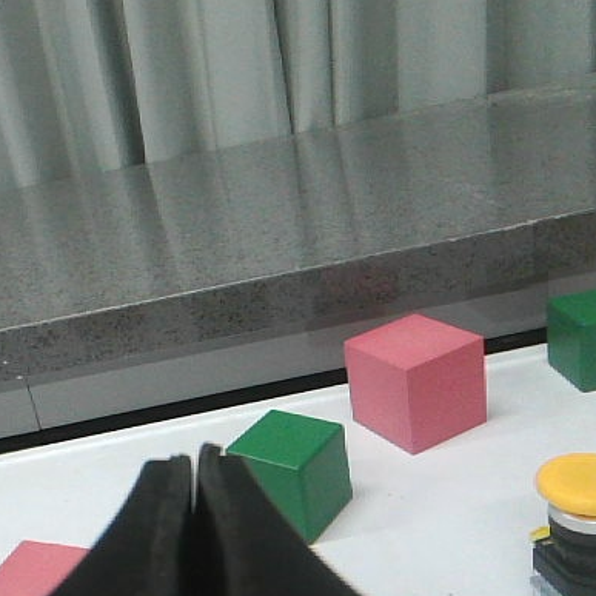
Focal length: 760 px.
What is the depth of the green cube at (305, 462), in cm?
41.2
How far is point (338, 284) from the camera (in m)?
0.522
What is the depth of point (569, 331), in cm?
48.7
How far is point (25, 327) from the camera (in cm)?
51.6
